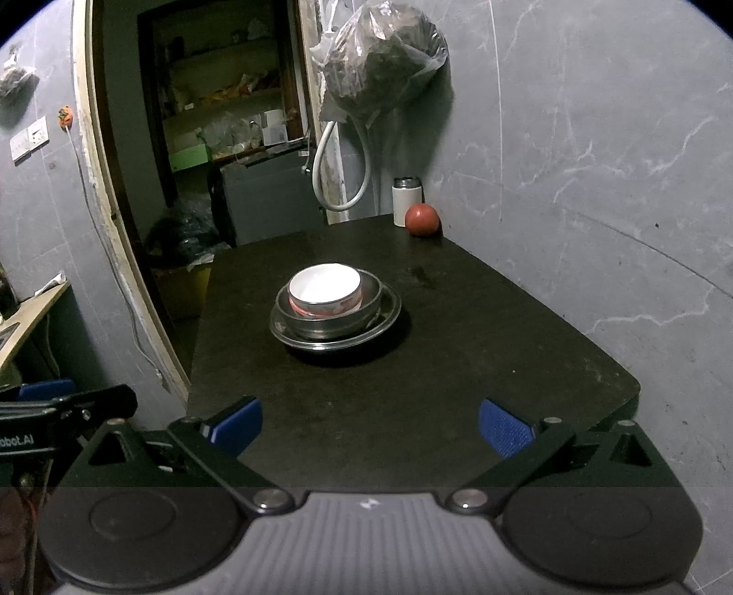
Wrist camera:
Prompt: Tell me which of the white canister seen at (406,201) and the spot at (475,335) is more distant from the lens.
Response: the white canister seen at (406,201)

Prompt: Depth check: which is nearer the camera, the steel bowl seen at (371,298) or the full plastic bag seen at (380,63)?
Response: the steel bowl

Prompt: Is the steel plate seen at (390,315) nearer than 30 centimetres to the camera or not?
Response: no

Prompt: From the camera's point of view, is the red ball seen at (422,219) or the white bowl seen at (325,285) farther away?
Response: the red ball

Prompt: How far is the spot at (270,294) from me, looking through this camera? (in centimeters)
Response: 54.7 centimetres

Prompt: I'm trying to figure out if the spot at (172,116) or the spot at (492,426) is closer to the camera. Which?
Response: the spot at (492,426)

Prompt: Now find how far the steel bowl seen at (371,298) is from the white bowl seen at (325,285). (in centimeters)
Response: 5.6 centimetres

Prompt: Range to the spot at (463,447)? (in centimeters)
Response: 27.6 centimetres

